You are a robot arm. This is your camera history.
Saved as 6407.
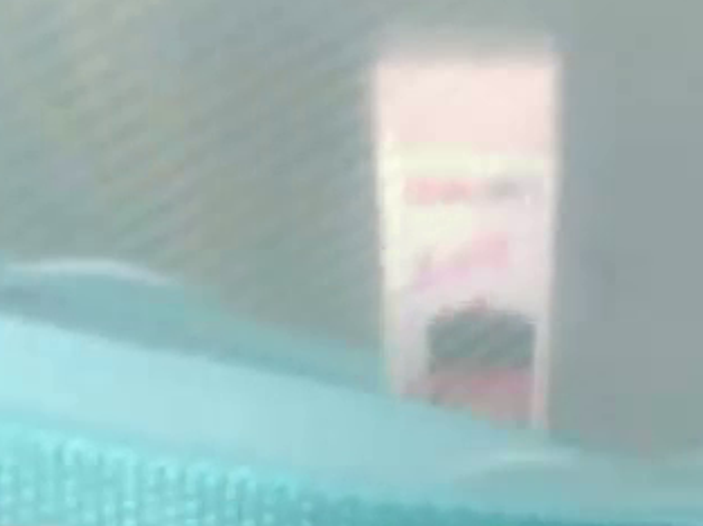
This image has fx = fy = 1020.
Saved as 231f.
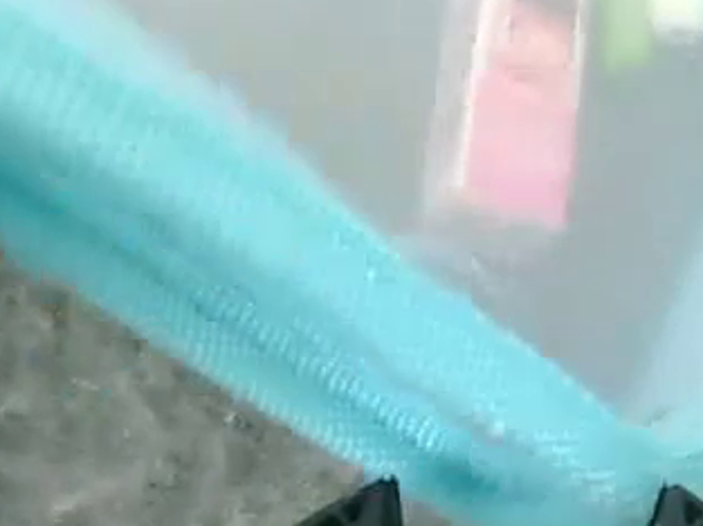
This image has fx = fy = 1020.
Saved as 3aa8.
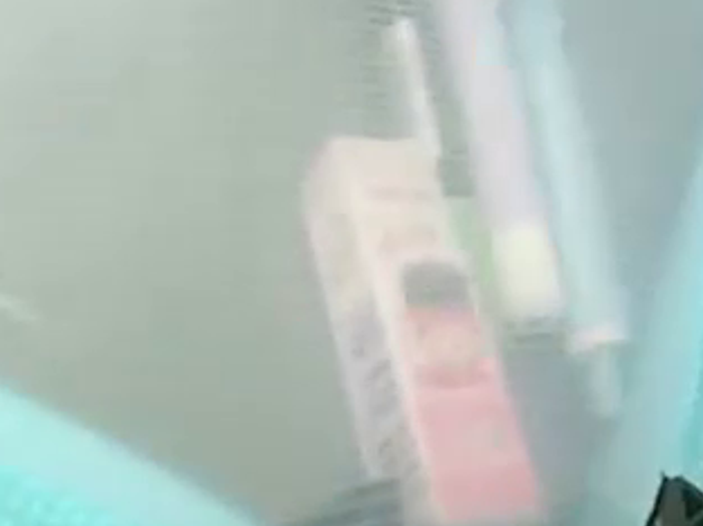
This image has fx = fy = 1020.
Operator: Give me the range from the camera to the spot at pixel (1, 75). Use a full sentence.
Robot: The distance between the camera and the spot at pixel (1, 75) comes out to 6.6 in.
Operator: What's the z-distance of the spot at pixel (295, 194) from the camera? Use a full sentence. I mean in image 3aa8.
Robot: Along the camera's viewing axis, the spot at pixel (295, 194) is 6.7 in out.
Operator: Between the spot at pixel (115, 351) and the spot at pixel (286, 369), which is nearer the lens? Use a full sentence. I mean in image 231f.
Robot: Of the spot at pixel (286, 369) and the spot at pixel (115, 351), nearest the camera position is the spot at pixel (286, 369).
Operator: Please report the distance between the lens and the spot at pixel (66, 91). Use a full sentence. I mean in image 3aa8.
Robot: The z-distance from the camera to the spot at pixel (66, 91) is 6.7 in.
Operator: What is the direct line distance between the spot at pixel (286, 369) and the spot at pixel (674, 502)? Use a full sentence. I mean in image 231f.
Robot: distance from the spot at pixel (286, 369) to the spot at pixel (674, 502) is roughly 2.1 in
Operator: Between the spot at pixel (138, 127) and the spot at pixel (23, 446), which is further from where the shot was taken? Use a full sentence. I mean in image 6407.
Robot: Depth comparison of the spot at pixel (23, 446) and the spot at pixel (138, 127): the farther is the spot at pixel (138, 127).
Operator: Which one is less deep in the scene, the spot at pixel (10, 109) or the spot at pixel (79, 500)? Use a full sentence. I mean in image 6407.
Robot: Of the spot at pixel (10, 109) and the spot at pixel (79, 500), the lower depth value goes to the spot at pixel (79, 500).
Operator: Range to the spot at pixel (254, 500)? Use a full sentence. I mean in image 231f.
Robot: The depth at the spot at pixel (254, 500) is 7.1 in.
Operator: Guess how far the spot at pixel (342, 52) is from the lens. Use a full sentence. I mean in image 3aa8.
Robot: The spot at pixel (342, 52) has a depth from the camera of 7.2 in.
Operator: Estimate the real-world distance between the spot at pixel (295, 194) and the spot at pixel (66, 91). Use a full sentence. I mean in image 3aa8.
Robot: As the crow flies, the spot at pixel (295, 194) to the spot at pixel (66, 91) is 1.5 in.
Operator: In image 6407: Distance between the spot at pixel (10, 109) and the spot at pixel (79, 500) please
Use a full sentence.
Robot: Between the spot at pixel (10, 109) and the spot at pixel (79, 500), the distance is 3.1 in.
